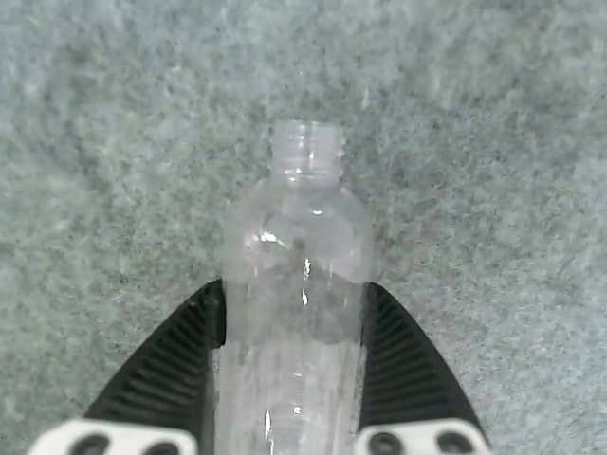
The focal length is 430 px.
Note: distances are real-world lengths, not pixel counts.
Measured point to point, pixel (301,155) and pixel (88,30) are 65 millimeters apart.
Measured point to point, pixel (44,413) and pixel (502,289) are 166 millimeters apart.
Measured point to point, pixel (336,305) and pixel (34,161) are 98 millimeters apart.
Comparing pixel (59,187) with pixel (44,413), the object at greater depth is pixel (44,413).
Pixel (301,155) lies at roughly 124 millimeters from the camera.
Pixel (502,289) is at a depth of 153 millimeters.
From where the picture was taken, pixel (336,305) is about 136 millimeters away.
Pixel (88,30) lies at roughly 113 millimeters from the camera.
